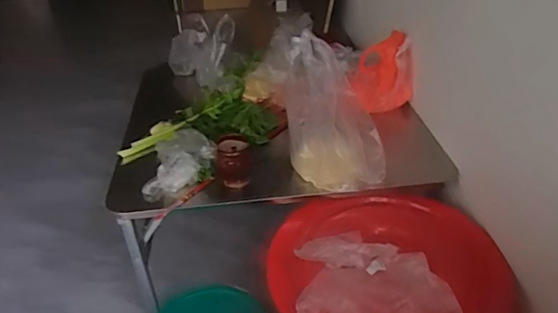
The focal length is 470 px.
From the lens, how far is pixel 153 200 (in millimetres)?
1164

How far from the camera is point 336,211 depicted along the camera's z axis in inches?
45.15

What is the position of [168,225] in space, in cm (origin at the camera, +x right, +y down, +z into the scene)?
(-37.5, 23.6, 159.4)

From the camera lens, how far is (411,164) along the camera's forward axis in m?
1.47

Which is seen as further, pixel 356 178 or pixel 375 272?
pixel 356 178

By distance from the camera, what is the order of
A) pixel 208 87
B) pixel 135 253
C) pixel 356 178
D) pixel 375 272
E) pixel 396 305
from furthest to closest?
pixel 208 87
pixel 135 253
pixel 356 178
pixel 375 272
pixel 396 305

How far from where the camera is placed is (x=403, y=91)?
1.37 meters

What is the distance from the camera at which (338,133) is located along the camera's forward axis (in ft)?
3.51

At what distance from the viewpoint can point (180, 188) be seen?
1.16 m

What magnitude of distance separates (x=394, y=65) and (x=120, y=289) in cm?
112.9

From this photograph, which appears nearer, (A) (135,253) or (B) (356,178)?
(B) (356,178)

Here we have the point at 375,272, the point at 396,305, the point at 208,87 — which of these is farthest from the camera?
the point at 208,87

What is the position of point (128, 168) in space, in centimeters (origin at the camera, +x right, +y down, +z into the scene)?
(-40.5, 3.3, 126.6)

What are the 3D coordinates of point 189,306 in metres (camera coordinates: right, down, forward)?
(-0.209, 0.351, 1.098)

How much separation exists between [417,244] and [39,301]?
1309 millimetres

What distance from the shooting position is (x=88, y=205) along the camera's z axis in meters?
1.84

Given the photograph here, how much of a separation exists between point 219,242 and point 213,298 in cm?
53.3

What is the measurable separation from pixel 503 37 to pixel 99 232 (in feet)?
5.41

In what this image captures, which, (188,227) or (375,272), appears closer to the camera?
(375,272)

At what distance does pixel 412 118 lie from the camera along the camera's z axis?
141.4 centimetres

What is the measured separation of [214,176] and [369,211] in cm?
38.6

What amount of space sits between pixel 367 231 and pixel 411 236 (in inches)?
3.86

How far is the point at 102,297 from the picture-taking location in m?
1.58
